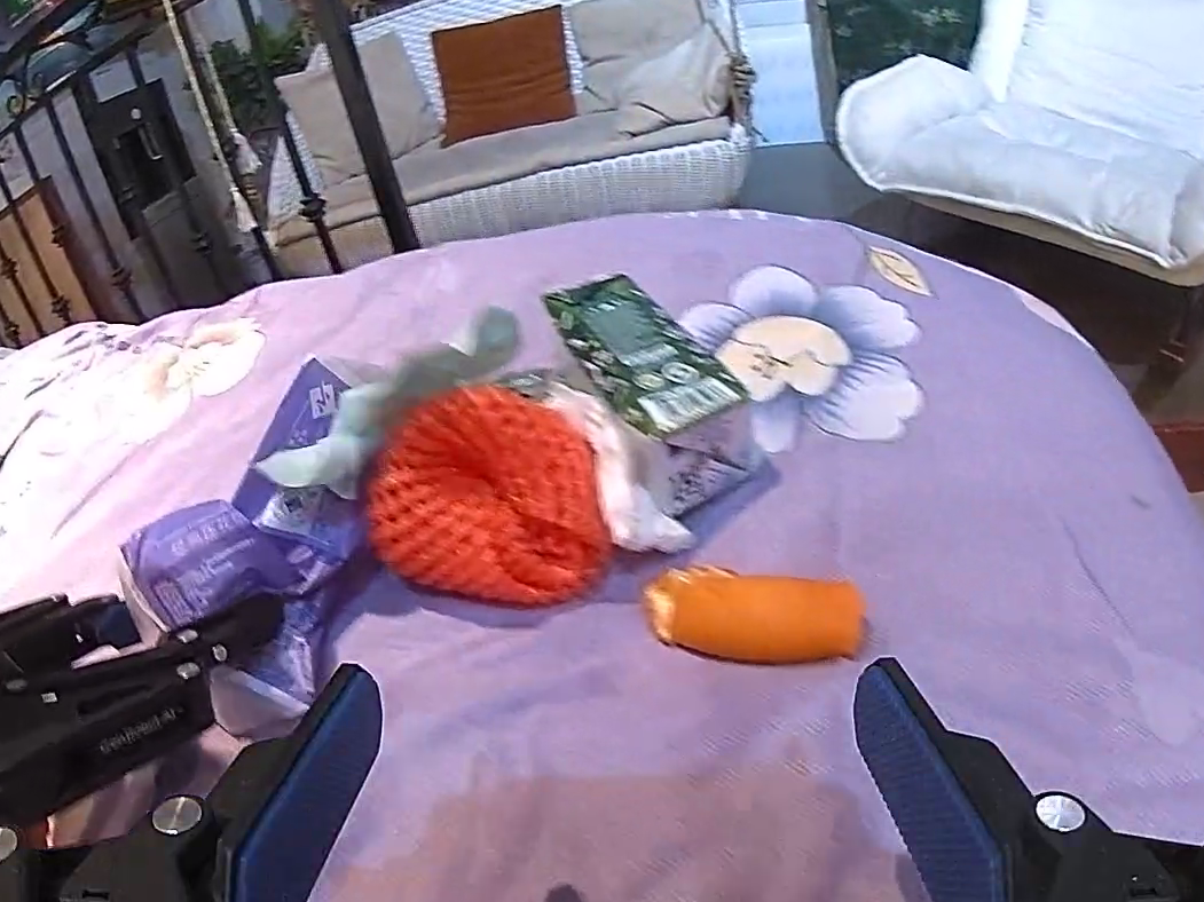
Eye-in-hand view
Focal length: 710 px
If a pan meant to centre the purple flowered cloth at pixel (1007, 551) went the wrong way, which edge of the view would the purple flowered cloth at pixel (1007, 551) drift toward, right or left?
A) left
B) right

B

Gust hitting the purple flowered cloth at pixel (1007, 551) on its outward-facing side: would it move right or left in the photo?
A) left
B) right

A

